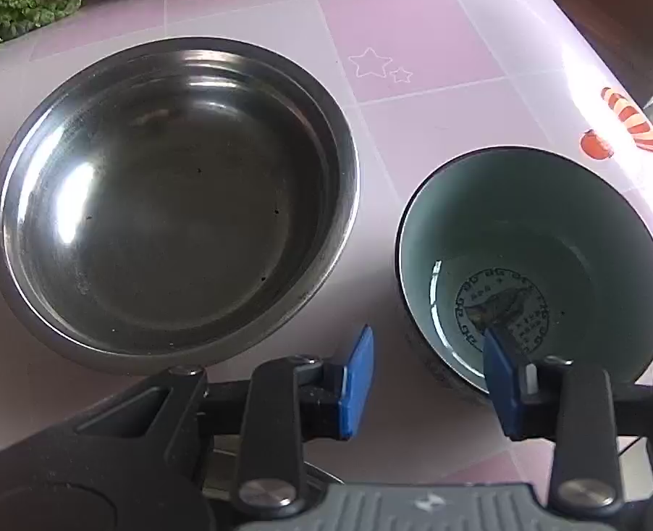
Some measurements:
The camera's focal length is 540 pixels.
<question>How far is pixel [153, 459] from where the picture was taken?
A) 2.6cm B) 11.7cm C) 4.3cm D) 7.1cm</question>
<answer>D</answer>
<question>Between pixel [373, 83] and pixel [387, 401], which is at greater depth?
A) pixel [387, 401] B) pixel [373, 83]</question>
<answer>B</answer>
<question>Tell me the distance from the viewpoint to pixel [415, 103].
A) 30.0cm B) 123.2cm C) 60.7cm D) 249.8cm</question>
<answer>A</answer>
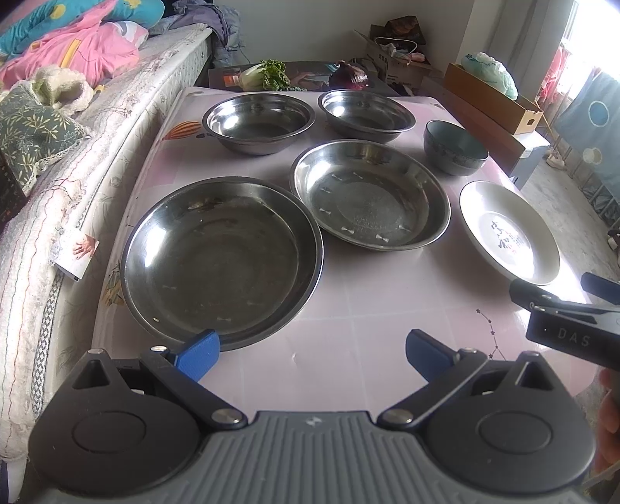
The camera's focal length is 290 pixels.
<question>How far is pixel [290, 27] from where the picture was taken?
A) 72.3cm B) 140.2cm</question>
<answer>B</answer>
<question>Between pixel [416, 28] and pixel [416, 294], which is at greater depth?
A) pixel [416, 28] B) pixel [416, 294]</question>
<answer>A</answer>
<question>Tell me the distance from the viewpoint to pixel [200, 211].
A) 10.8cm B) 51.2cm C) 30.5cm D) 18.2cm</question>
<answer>C</answer>
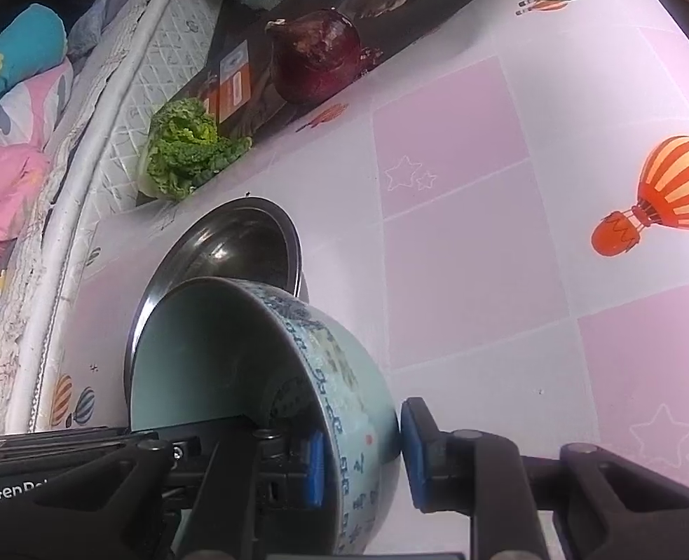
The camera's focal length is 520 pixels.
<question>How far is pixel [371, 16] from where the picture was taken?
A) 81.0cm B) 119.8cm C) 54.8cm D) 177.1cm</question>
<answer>C</answer>
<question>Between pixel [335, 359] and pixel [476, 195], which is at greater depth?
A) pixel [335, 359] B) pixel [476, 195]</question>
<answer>B</answer>
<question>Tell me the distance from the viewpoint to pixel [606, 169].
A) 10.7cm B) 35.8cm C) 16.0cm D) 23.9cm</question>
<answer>D</answer>
